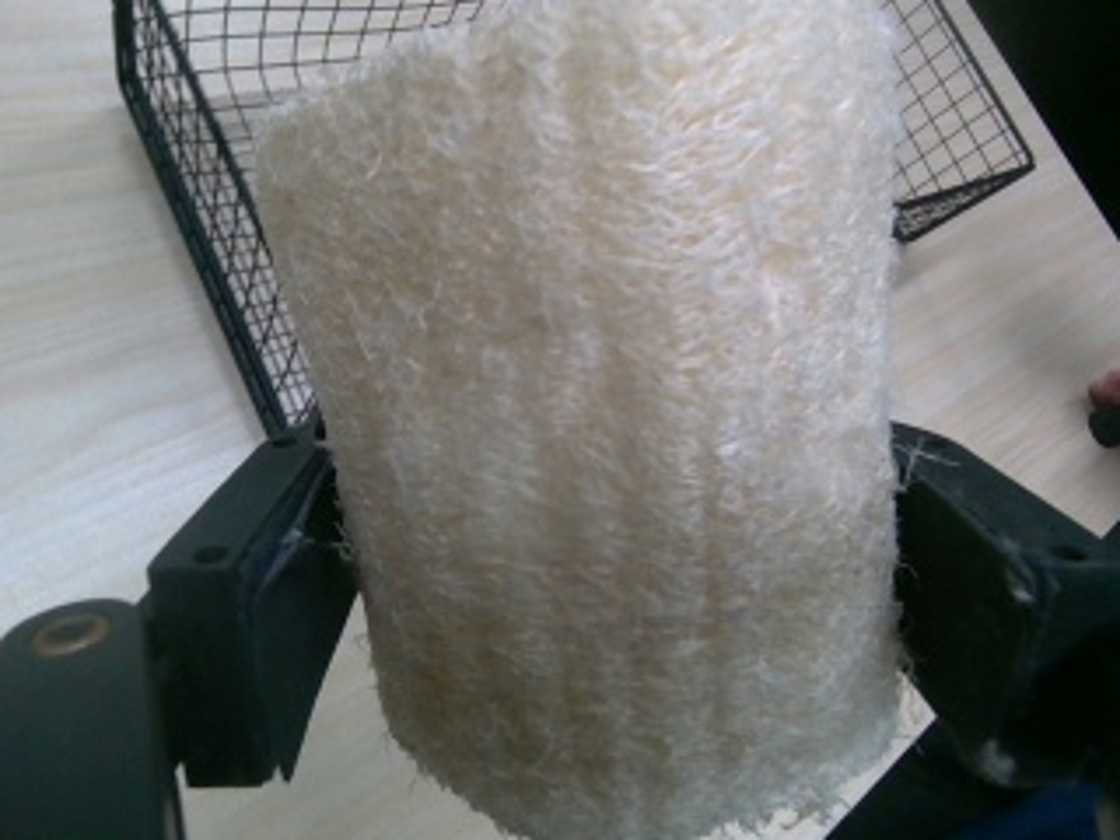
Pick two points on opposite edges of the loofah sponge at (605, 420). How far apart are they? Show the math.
Real span ~ 5.2 cm
Edges: (330, 420), (887, 420)
Span in pixels = 887 - 330 = 557 px
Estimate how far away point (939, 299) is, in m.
0.43
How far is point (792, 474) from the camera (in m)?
0.07
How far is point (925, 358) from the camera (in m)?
0.41
